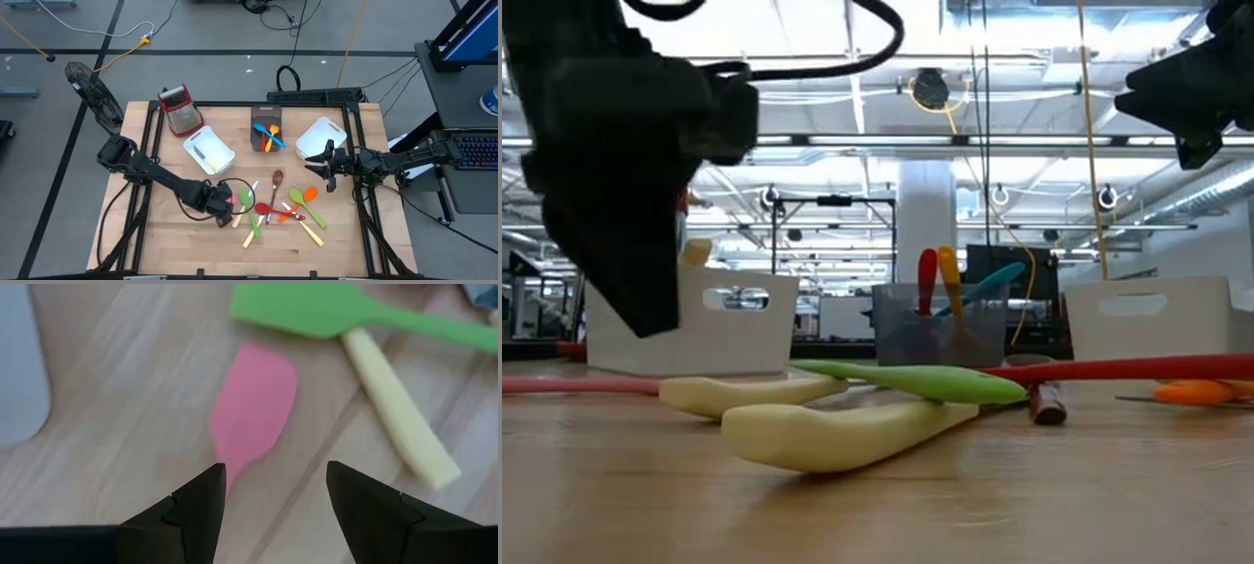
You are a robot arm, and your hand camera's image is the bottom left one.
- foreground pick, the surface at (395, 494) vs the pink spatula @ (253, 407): the surface at (395, 494)
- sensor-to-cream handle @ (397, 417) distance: 128 mm
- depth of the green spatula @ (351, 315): 124 mm
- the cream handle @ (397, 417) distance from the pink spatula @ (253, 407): 74 mm
